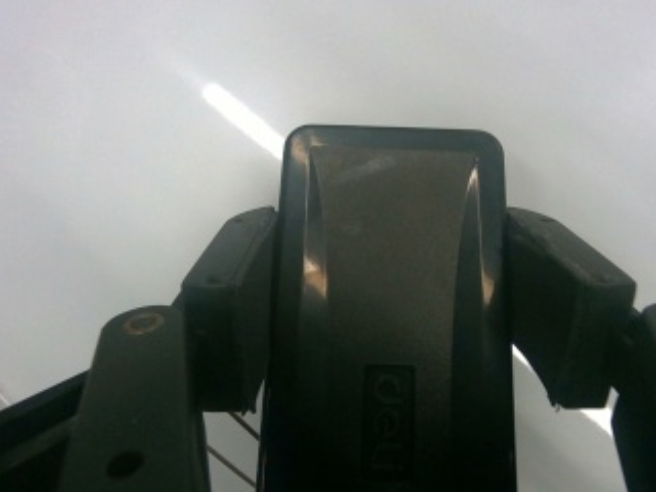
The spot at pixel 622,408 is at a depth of 6.5 cm.
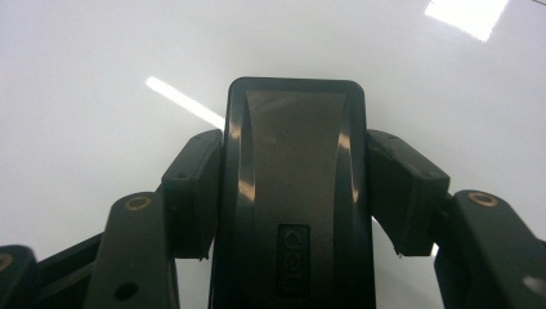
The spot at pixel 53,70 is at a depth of 14.5 cm.
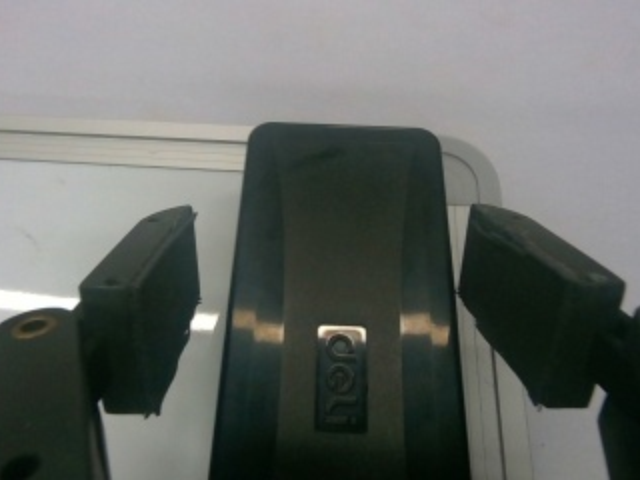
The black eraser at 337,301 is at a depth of 9.5 cm.
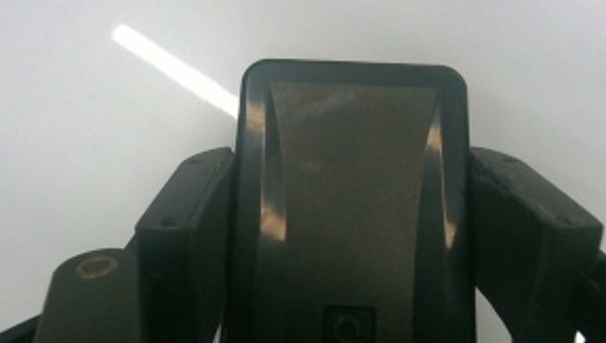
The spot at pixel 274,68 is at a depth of 9.3 cm.
